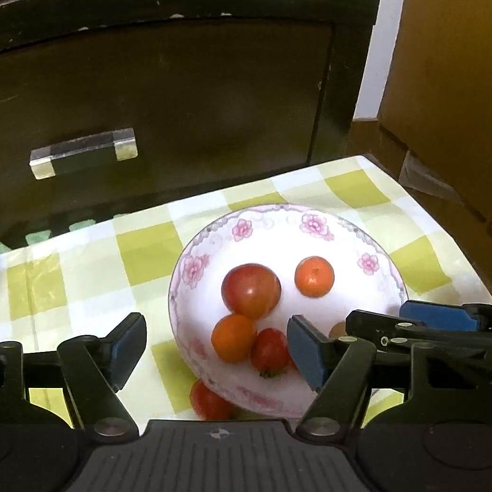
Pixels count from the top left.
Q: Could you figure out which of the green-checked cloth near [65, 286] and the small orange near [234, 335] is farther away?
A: the green-checked cloth
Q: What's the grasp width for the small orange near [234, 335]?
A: It's about 0.028 meters across.
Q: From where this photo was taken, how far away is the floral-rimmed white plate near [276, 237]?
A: That's 0.312 meters.
